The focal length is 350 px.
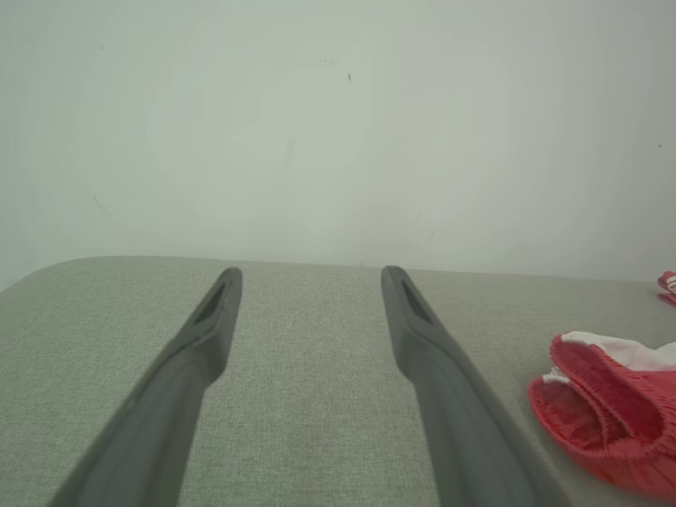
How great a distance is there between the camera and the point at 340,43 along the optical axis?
50.3 cm

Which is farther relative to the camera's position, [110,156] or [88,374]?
[110,156]

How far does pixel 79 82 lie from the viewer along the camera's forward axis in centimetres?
47.3

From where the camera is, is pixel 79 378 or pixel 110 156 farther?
pixel 110 156

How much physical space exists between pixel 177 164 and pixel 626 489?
2.020 ft

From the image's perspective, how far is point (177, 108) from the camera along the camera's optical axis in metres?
0.51

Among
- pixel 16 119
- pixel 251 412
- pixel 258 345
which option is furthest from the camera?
pixel 16 119

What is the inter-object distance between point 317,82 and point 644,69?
0.53 meters

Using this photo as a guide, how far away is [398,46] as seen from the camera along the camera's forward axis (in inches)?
20.28

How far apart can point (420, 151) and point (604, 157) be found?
1.081 ft

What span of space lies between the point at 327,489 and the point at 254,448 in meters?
0.05

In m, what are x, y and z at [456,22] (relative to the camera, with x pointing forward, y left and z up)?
(0.513, -0.170, 0.333)

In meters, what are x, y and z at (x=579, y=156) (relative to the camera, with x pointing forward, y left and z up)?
(0.615, -0.410, 0.165)

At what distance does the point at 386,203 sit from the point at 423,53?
22.9 centimetres

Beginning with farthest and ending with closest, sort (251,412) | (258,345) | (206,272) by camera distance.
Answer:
(206,272)
(258,345)
(251,412)

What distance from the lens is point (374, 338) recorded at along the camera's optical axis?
1.022ft

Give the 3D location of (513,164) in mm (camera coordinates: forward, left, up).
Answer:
(605, -294, 150)

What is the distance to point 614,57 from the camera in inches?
22.02

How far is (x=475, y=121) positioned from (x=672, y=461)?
508mm

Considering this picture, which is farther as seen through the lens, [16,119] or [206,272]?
[16,119]

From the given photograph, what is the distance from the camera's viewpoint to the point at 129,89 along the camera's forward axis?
0.49 meters

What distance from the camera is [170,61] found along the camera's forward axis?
1.579 feet

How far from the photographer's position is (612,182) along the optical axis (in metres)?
0.64
